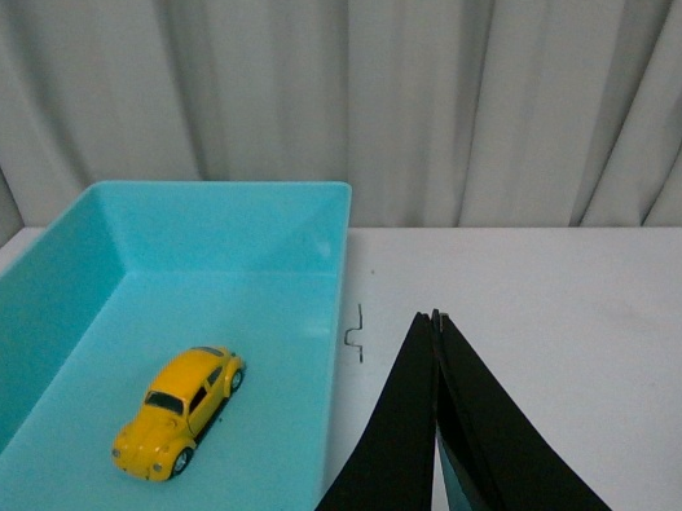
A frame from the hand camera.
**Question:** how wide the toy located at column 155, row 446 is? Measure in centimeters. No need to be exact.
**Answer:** 5 cm

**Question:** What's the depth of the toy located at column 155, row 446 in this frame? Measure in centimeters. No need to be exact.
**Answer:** 32 cm

